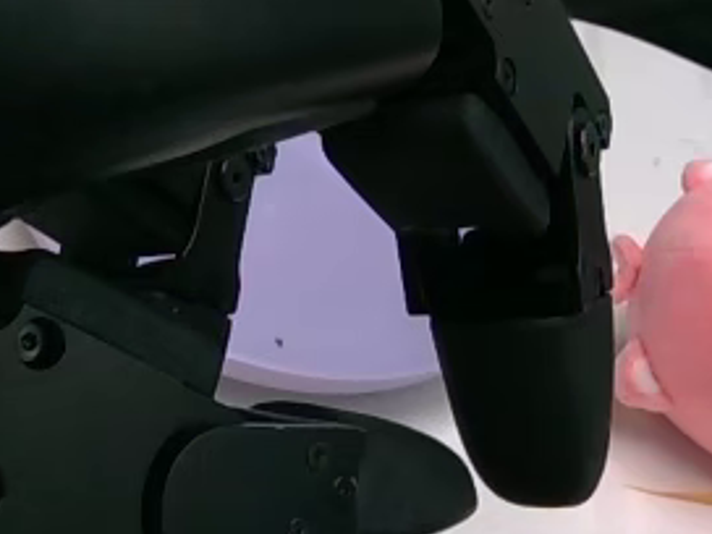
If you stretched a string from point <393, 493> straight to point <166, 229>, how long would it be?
approx. 4 centimetres
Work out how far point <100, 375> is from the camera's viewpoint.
approx. 11 centimetres
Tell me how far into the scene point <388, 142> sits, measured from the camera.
approx. 12 centimetres
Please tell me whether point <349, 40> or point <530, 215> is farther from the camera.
point <530, 215>
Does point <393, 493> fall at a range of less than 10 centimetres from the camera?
nope
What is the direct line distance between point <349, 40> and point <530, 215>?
approx. 5 centimetres
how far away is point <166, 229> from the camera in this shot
approx. 13 centimetres
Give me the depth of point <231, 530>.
approx. 12 centimetres
